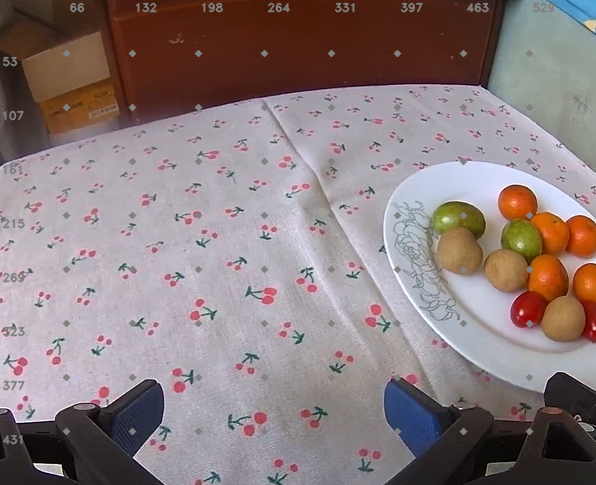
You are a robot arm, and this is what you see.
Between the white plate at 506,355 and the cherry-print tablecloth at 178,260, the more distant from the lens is the cherry-print tablecloth.
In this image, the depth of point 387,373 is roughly 19.8 centimeters.
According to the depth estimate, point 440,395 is 18.7 centimeters from the camera.
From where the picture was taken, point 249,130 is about 35.2 centimeters away.
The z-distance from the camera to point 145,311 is 22.1 centimeters.
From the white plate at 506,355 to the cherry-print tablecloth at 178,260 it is 20.4 centimeters.
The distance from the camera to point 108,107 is 51.2 centimeters.
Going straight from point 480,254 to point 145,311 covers 20.3 centimeters.
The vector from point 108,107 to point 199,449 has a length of 50.7 centimeters.
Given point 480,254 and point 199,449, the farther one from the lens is point 480,254.
